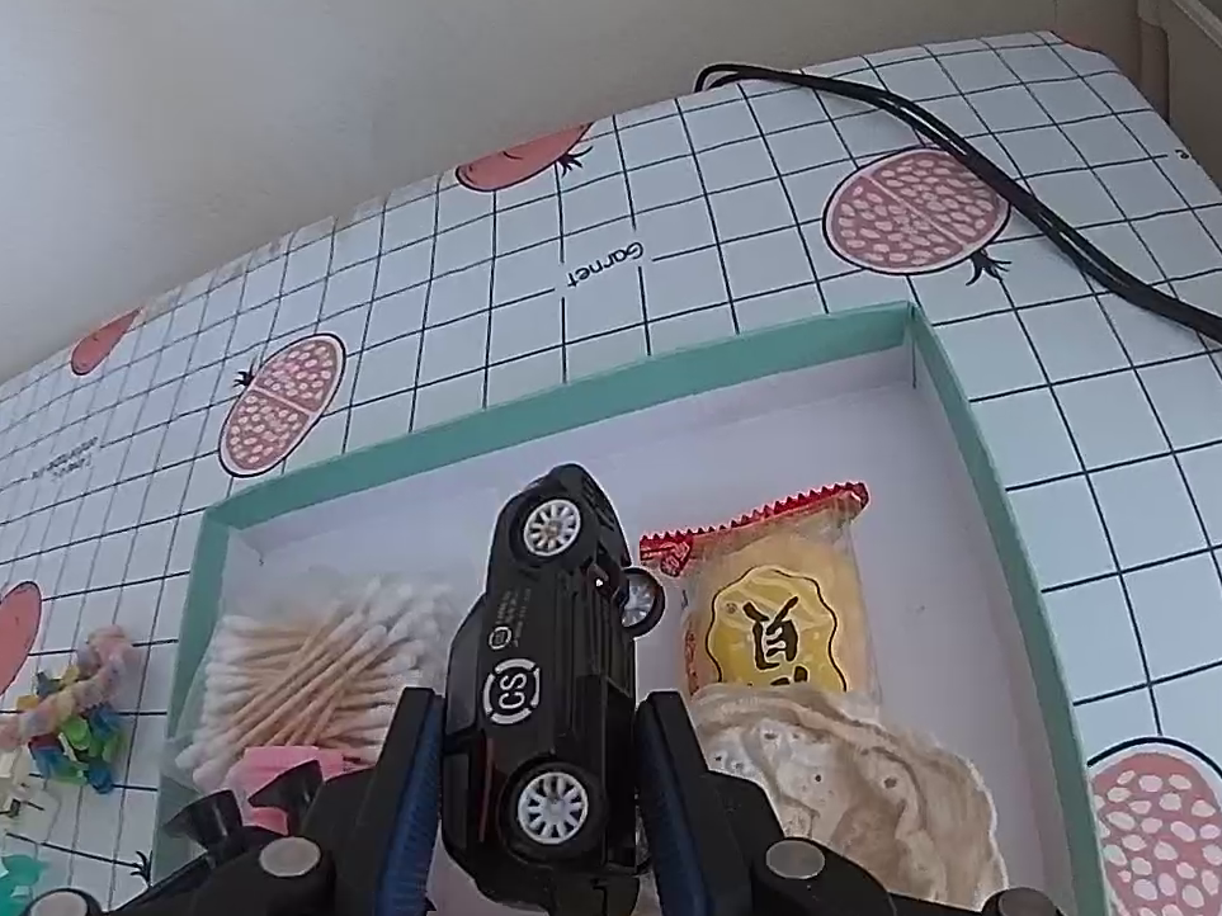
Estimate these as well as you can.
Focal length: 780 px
Is `depth(the yellow snack packet seen at <779, 641>) - depth(the black toy car seen at <551, 692>)` positive or negative? -> positive
If the yellow snack packet seen at <779, 641> tows the black toy car seen at <551, 692> behind it, which way is the pair heading in the image, right or left? -> right
If the black toy car seen at <551, 692> were perfectly sharp in this shot, would any blur on the yellow snack packet seen at <779, 641> come from it being behind the focus or in front of the focus? -> behind the focus
Does moving the yellow snack packet seen at <779, 641> a short way to the left in the image take it farther from the black toy car seen at <551, 692>? -> no
